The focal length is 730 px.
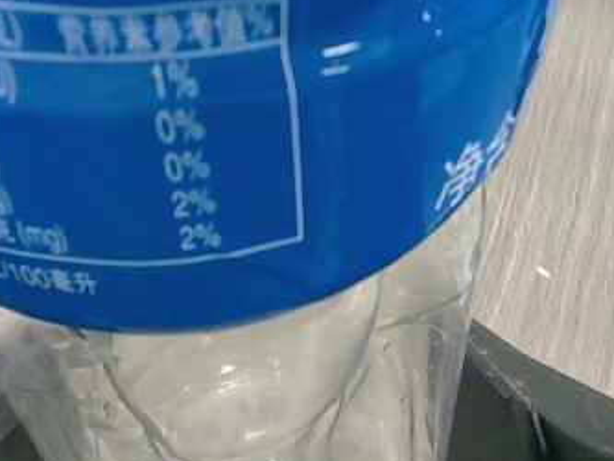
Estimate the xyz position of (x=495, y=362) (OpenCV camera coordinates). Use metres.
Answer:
(0.028, 0.019, 0.107)

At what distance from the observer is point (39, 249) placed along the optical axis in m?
0.060

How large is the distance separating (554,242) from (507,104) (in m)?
0.410

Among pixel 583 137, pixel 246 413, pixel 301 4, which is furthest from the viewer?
pixel 583 137

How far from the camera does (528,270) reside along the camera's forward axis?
44.0 cm

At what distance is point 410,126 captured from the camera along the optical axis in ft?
0.198

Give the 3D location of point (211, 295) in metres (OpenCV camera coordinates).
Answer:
(-0.008, 0.006, 0.064)

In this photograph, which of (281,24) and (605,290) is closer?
(281,24)

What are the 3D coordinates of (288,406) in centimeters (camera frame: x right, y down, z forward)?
(-0.2, 2.2, 9.1)

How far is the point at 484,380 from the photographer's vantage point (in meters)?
0.104

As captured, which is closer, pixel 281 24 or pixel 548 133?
pixel 281 24

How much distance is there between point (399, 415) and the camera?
0.105 m

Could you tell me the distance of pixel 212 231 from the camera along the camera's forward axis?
6.0 cm

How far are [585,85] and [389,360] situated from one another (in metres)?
0.511

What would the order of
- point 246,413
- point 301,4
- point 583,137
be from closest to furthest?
1. point 301,4
2. point 246,413
3. point 583,137

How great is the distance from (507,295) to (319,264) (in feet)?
1.252

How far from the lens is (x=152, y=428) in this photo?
90 mm

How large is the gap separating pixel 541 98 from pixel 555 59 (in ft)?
0.165

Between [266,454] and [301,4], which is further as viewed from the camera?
[266,454]

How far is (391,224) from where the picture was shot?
6.6 cm

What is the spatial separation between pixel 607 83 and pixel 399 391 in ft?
1.702

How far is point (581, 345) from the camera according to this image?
1.344 feet
